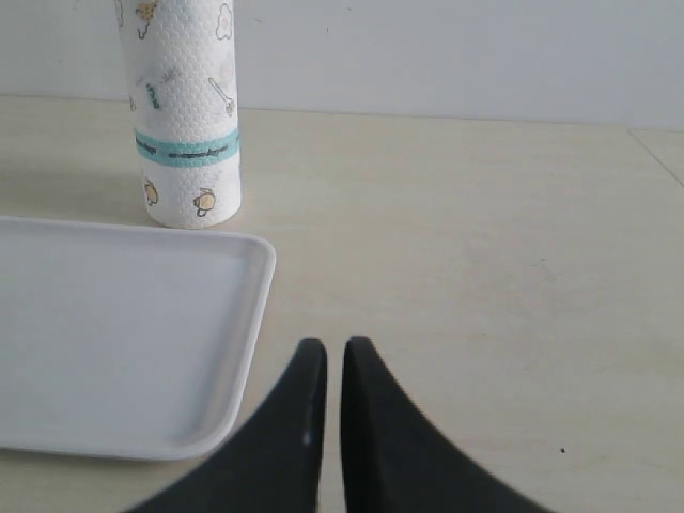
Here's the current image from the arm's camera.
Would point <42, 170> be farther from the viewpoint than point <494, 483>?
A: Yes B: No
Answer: A
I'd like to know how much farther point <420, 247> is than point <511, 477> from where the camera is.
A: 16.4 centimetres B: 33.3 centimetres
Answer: A
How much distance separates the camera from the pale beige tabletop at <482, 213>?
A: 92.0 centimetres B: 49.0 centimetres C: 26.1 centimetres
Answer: B
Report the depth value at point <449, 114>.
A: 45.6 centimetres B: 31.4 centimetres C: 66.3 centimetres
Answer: C
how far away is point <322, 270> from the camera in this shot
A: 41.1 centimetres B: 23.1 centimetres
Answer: A
